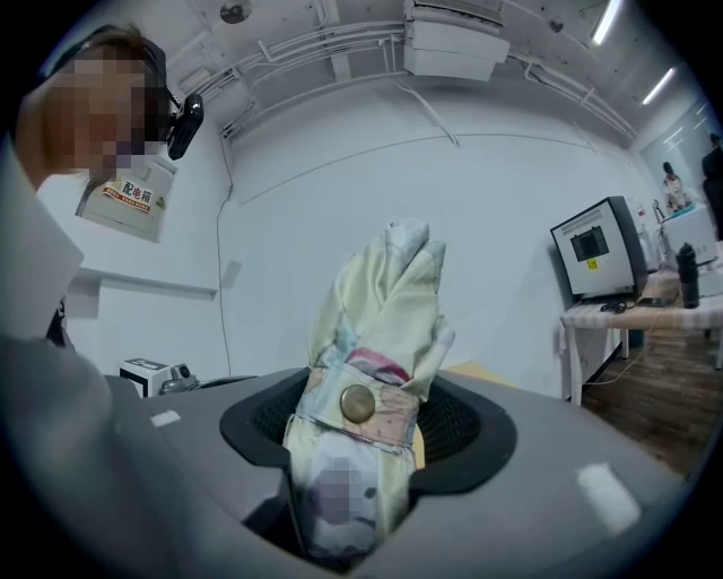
Operator: Tell me the distance from the camera to point 289,348. Give it in mm.
Robot: 887 mm.
Operator: Please tell me the depth of point 485,167 as seen from the camera. Give it in mm.
Robot: 890 mm.
Operator: Can you tell how far point 295,226 is from the camera, in mm?
Robot: 989 mm.
